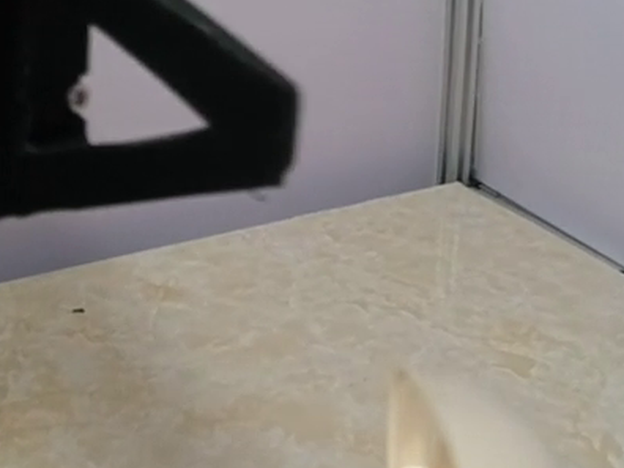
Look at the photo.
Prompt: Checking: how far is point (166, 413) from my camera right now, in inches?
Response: 22.1 inches.

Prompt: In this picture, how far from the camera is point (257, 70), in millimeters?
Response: 119 millimeters.

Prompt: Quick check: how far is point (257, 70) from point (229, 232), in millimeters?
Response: 722 millimeters.

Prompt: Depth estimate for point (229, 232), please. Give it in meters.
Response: 0.836 meters.

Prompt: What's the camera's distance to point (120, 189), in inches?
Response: 5.6 inches.

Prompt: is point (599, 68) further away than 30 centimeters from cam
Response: Yep.

